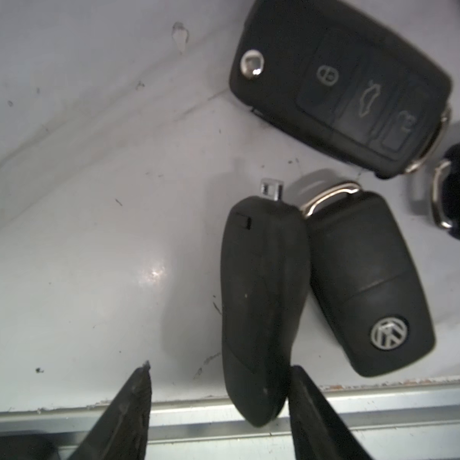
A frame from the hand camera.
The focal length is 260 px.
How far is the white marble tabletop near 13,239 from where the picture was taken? 9.9 cm
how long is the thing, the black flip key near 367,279 6.2 cm
